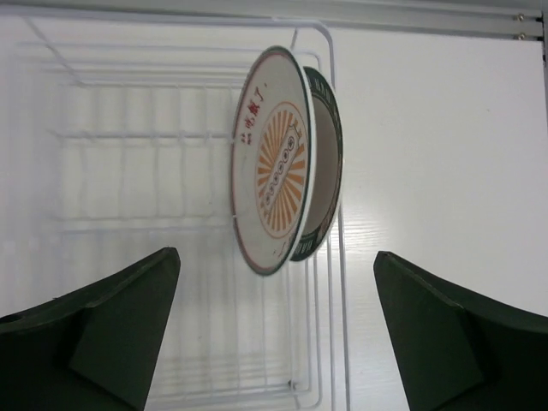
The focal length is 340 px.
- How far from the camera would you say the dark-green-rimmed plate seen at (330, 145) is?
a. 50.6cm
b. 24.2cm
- b.
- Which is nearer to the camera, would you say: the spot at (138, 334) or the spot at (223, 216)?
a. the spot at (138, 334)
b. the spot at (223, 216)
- a.
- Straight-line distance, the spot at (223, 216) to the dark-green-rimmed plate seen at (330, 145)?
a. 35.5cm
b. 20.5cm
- b.
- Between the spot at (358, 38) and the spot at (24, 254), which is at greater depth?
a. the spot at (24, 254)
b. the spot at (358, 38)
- b.
